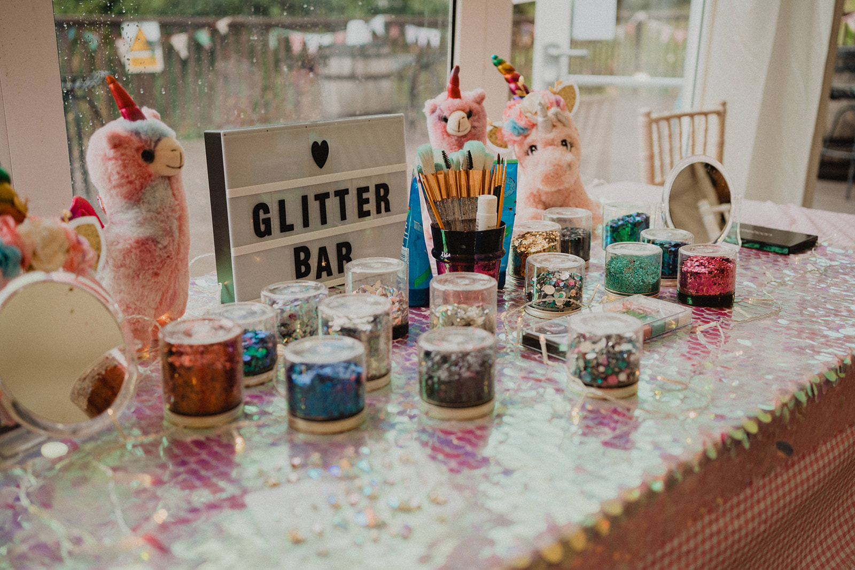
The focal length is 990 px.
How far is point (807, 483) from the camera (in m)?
1.001
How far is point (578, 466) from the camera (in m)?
0.846
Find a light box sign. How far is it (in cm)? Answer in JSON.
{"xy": [304, 200], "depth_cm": 118.7}
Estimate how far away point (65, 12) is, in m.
1.304
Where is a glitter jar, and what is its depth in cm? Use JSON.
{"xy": [202, 372], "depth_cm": 89.1}
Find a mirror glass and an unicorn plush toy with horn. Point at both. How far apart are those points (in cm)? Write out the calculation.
Mirror glass: pixel (699, 199), depth ≈ 140.6 cm
Unicorn plush toy with horn: pixel (140, 213), depth ≈ 102.7 cm
Difference in the image plane ≈ 68.3 cm
Depth difference = 140.6 - 102.7 = 37.9 cm
Straight-line distance = √(difference in the image plane² + depth difference²) = √(68.3² + 37.9²) = 78.1 cm
